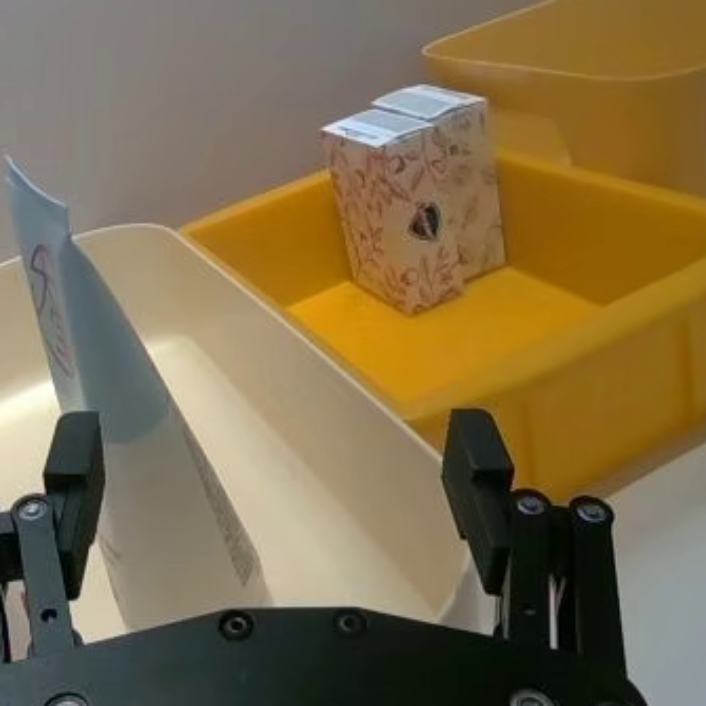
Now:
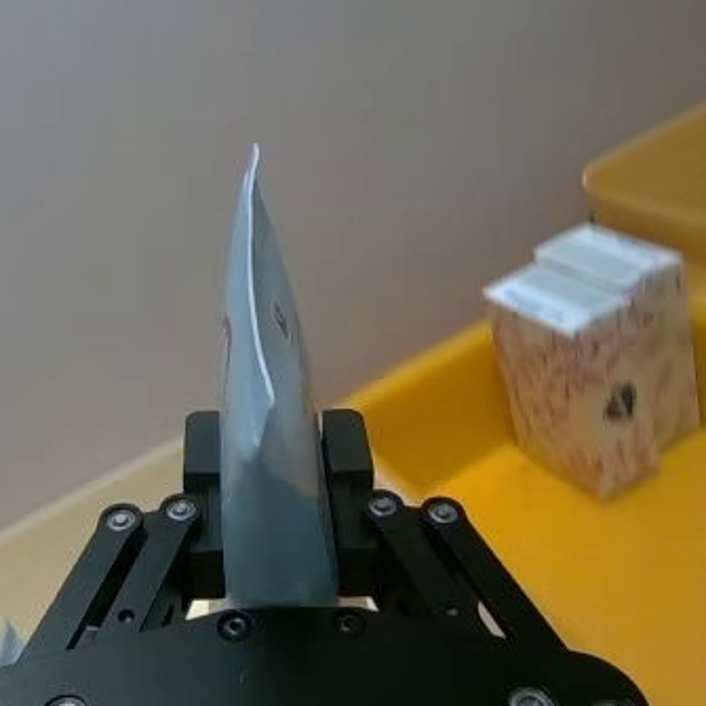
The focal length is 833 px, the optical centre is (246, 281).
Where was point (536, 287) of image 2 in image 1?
[363, 122]
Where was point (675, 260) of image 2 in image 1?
[480, 101]
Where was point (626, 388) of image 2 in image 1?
[430, 208]
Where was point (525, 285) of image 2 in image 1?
[355, 122]
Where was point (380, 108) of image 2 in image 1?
out of view
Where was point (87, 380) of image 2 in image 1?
out of view
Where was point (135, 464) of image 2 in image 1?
[5, 265]
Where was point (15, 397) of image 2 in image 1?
out of view
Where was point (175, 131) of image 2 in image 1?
out of view
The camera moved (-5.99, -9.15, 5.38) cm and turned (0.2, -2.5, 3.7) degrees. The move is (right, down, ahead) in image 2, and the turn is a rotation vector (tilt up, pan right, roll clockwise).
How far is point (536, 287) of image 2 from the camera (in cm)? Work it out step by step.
In image 1: (363, 122)
Lens distortion: small
With the camera's turn undone = (363, 122) rotated by (-0.2, 2.5, -3.7) degrees = (390, 115)
Shift in y = 115 − 287 = -172 px
Pixels from centre = 115 − 281 = -166 px
Depth = (focal length × move down − pixels from centre × move ahead) / shift = (833 × (-9.15) − (-166) × 5.38) / (-172) = (-7621.95 − (-893.08)) / (-172) = -6728.87 / (-172) = 39.1 cm
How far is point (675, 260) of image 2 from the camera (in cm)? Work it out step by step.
In image 1: (480, 101)
Lens distortion: small
With the camera's turn undone = (480, 101) rotated by (-0.2, 2.5, -3.7) degrees = (507, 86)
Shift in y = 86 − 260 = -174 px
Pixels from centre = 86 − 281 = -195 px
Depth = (focal length × move down − pixels from centre × move ahead) / shift = (833 × (-9.15) − (-195) × 5.38) / (-174) = (-7621.95 − (-1049.1)) / (-174) = -6572.85 / (-174) = 37.8 cm
